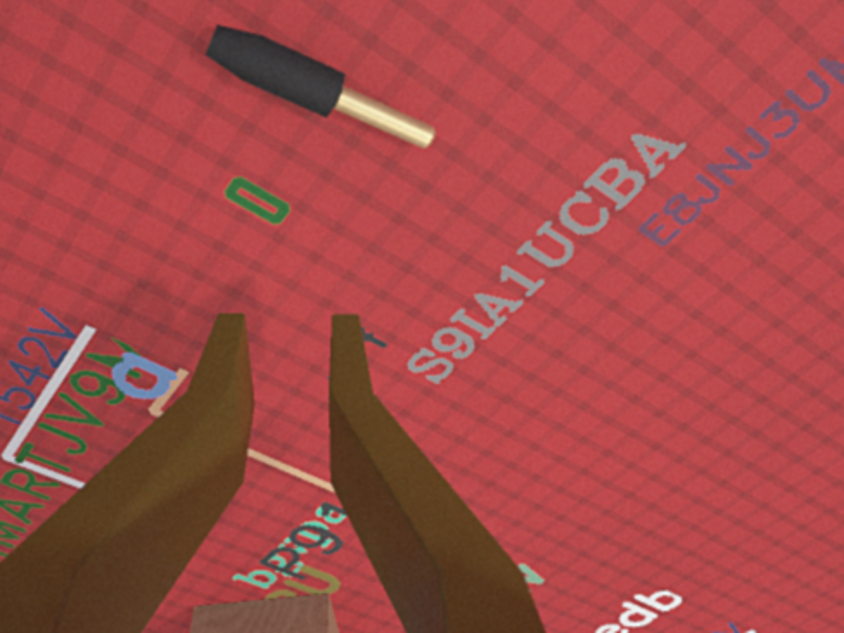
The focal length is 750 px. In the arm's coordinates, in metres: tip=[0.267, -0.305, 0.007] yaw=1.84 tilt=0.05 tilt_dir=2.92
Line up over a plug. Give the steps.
Plug: pixel (306, 82)
Going straight down, the gripper lands at: (298, 260)
Error right in the picture ~ 0.003 m
Error up in the picture ~ 0.040 m
Picture right, in the arm's axes = (cos(yaw), sin(yaw)) = (cos(1.84), sin(1.84)) = (-0.266, 0.964)
Picture up, in the arm's axes = (-sin(yaw), cos(yaw)) = (-0.964, -0.266)
Move = error right * picture right + error up * picture up = 0.003 * (-0.266, 0.964) + 0.040 * (-0.964, -0.266) = (-0.039, -0.008) m
New position = tip + move = (0.267, -0.305) + (-0.039, -0.008) = (0.228, -0.313) m
Length of the move = sqrt((-0.039)**2 + (-0.008)**2) = 0.040 m
Already lined up (within 0.02 m)? 0.040 >= 0.02, so no
